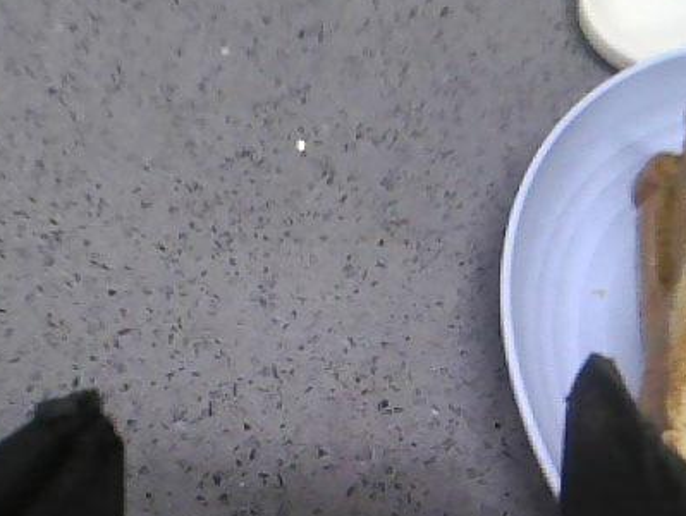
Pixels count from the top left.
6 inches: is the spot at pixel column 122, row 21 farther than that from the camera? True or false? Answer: True.
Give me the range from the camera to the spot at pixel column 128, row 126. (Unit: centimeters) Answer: 28.1 centimeters.
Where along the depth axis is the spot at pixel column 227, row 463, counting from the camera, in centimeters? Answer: 23.0 centimeters.
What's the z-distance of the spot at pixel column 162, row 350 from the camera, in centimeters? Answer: 24.4 centimeters.
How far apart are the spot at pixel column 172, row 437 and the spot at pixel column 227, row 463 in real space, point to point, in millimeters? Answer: 17 millimeters.
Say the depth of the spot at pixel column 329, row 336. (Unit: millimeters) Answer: 251 millimeters.
